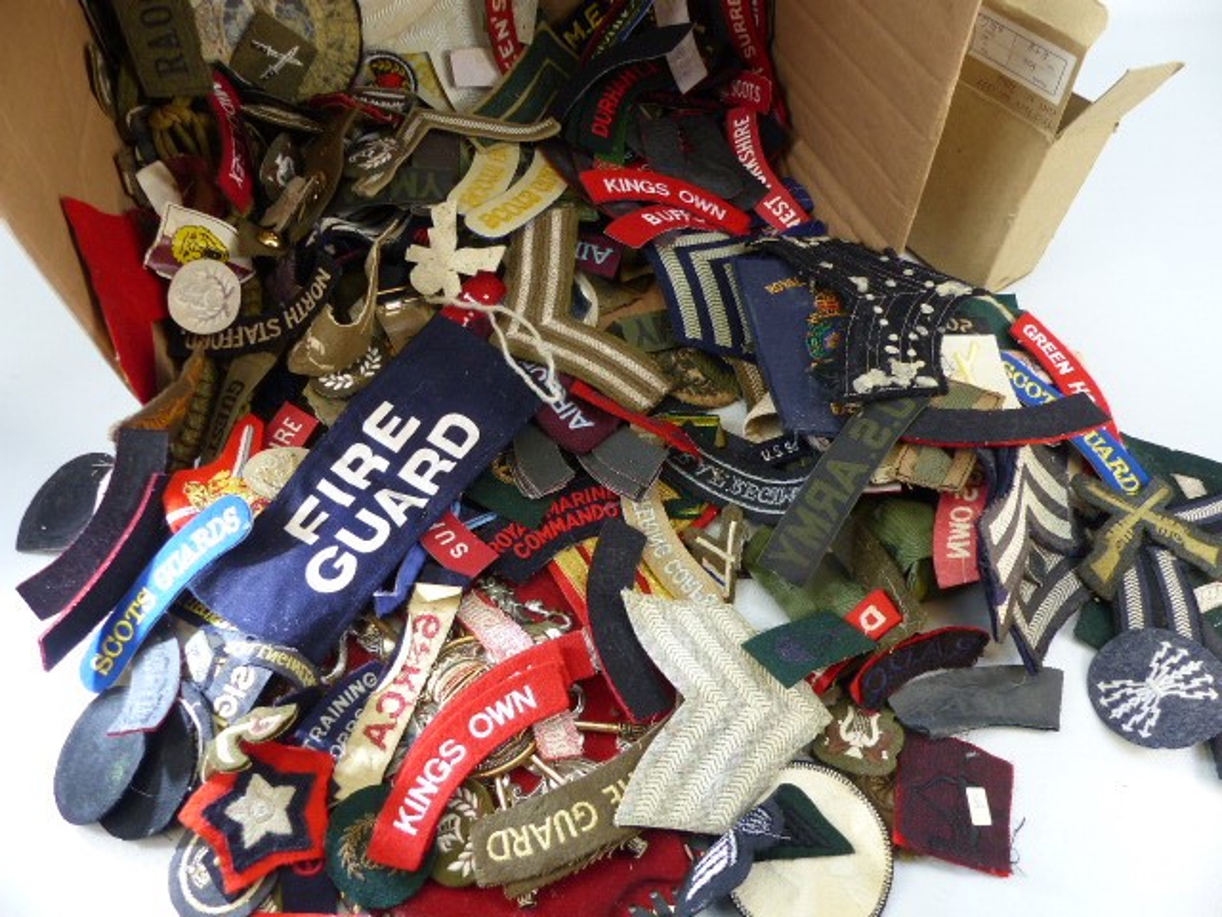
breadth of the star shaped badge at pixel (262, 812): 0.05m.
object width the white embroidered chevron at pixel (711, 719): 0.09m.
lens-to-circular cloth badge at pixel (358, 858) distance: 0.64m.
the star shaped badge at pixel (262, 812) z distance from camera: 0.64m.
